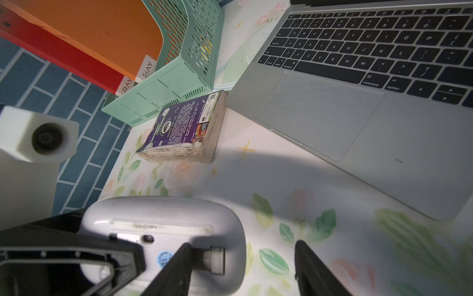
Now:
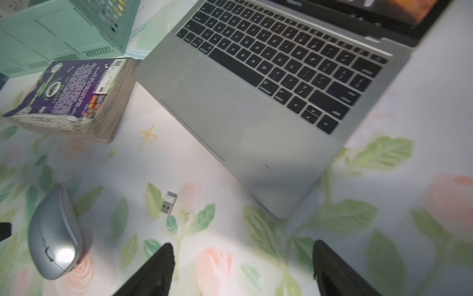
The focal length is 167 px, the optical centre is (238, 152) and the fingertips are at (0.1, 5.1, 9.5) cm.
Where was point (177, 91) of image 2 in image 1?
[270, 107]
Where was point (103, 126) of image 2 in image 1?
[207, 147]
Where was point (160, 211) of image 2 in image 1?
[271, 220]
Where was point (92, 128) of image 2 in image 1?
[201, 150]
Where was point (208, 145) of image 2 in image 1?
[312, 150]
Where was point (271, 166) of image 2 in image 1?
[405, 160]
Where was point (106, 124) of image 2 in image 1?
[209, 146]
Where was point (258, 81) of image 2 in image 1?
[359, 78]
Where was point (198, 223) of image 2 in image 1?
[317, 231]
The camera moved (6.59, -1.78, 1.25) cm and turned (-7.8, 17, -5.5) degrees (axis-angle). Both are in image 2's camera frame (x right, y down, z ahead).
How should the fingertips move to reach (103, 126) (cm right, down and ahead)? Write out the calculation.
Match in image 1: (207, 147)
Lens distortion: small
Corrected for the turn = (207, 147) rotated by (7.8, -17, 5.5) degrees = (152, 116)
Shift in x = 152 - 103 = 49 px
Pixels from centre = 152 - 238 = -86 px
Depth = (focal length · move right - pixels from centre · move ahead) / shift = (167 · 6.59 - (-86) · 1.25) / 49 = (1100.53 - (-107.5)) / 49 = 1208.03 / 49 = 24.7 cm
Right of the camera ≈ -20.2 cm
Down from the camera ≈ -3.7 cm
Offset = (right, down, depth) - fingertips = (-20.2, -3.7, 24.7) - (0.1, 5.1, 9.5) = (-20.3, -8.8, 15.2) cm
Would closing now pinch that exact spot? no
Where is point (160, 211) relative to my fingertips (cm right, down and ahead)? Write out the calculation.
Match in image 1: (271, 220)
Lens distortion: small
Corrected for the turn = (271, 220) rotated by (7.8, -17, 5.5) degrees = (215, 195)
Shift in x = 215 - 160 = 55 px
Pixels from centre = 215 - 238 = -23 px
Depth = (focal length · move right - pixels from centre · move ahead) / shift = (167 · 6.59 - (-23) · 1.25) / 55 = (1100.53 - (-28.75)) / 55 = 1129.28 / 55 = 20.5 cm
Right of the camera ≈ -9.6 cm
Down from the camera ≈ 6.7 cm
Offset = (right, down, depth) - fingertips = (-9.6, 6.7, 20.5) - (0.1, 5.1, 9.5) = (-9.7, 1.6, 11.0) cm
Would closing now pinch that exact spot? no
